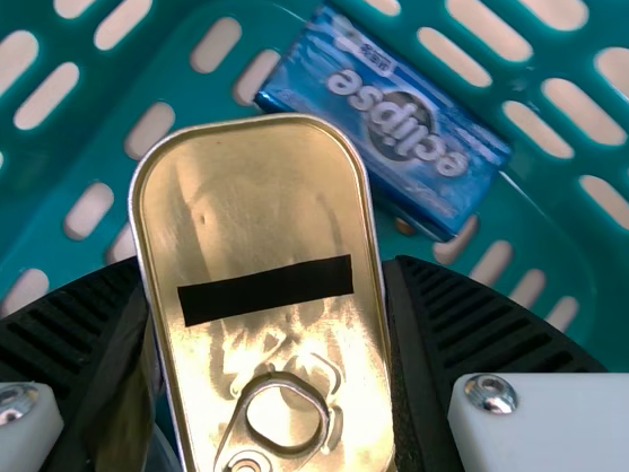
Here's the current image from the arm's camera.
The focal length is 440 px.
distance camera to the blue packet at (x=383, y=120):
135 mm.
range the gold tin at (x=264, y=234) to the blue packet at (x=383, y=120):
57 mm.
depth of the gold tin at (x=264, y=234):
105 mm.
